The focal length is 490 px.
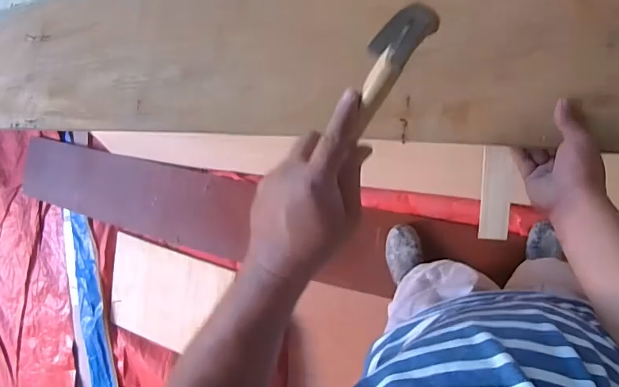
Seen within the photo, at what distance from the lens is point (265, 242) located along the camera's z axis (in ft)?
1.321

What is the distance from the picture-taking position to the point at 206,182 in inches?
60.74

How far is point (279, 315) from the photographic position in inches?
15.65

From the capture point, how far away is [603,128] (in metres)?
0.456

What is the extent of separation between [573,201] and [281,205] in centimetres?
27.3

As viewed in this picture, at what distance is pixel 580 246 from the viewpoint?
39.7cm

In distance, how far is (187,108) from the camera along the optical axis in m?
0.612

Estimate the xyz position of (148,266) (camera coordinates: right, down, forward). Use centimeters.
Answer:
(-56.7, 25.9, 163.1)

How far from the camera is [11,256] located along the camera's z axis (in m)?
1.861

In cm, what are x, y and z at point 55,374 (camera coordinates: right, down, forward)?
(-113.9, 80.7, 184.5)

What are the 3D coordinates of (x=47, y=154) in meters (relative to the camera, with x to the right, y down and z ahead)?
(-1.064, -0.147, 1.756)

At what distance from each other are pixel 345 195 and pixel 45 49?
2.021ft

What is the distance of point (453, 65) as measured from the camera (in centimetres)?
51.5

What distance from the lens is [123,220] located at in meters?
1.676
